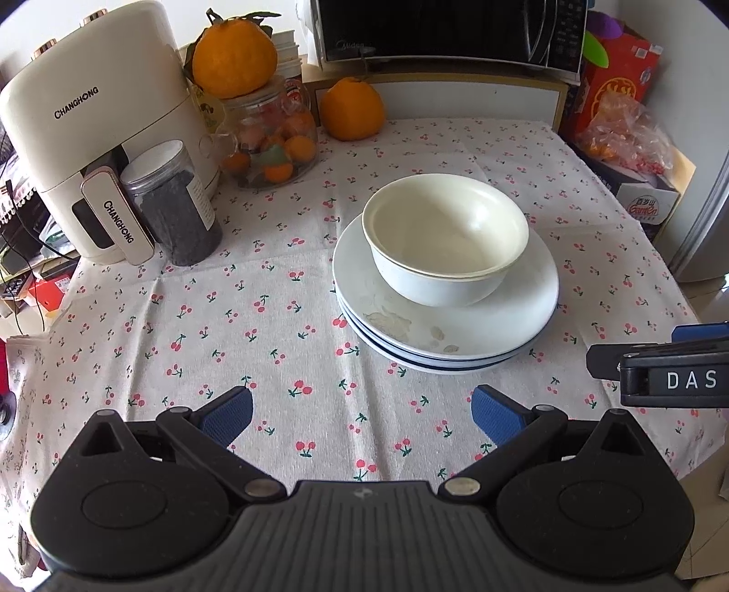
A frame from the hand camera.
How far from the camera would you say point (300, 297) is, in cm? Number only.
28.8
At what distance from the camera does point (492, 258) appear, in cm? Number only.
22.9
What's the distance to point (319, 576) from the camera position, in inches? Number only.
1.5
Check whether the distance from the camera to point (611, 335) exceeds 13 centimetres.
yep
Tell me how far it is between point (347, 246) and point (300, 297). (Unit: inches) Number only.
2.5
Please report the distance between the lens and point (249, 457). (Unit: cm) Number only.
21.1
